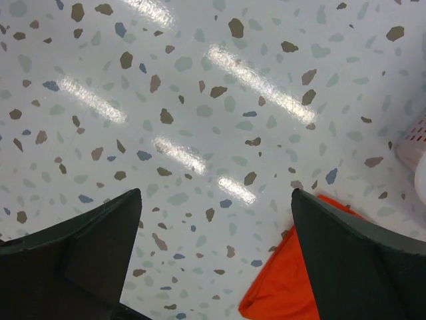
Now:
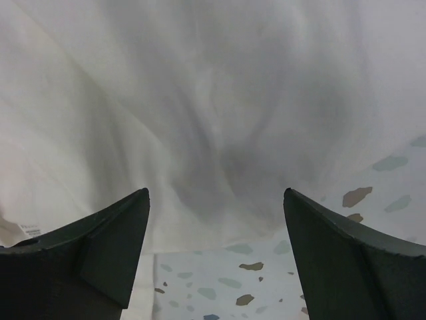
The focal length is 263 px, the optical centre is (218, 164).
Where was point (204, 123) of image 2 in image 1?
[223, 34]
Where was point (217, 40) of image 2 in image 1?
out of view
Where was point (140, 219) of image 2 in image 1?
on the gripper
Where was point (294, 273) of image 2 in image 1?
[281, 146]
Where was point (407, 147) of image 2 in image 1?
[328, 42]
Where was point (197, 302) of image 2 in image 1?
[215, 186]
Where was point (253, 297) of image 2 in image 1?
[256, 175]
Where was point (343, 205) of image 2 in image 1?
[303, 83]
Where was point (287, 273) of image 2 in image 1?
[277, 145]
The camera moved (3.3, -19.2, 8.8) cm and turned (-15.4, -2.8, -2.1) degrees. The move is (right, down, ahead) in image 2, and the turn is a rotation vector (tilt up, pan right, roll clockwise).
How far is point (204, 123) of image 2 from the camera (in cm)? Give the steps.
In image 1: (223, 34)
Lens distortion: small
Corrected for the turn = (223, 34) rotated by (15.4, 2.8, 2.1) degrees = (245, -70)
Parallax in y = -70 - 123 = -193 px
Pixels from centre = -70 - 164 = -234 px
Depth = (focal length · move down - pixels from centre · move ahead) / parallax = (263 · (-19.2) - (-234) · 8.8) / (-193) = (-5049.6 - (-2059.2)) / (-193) = -2990.4 / (-193) = 15.5 cm
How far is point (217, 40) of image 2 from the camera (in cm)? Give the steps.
In image 1: out of view, so can't triangulate
Depth by eye ≈ 12.8 cm
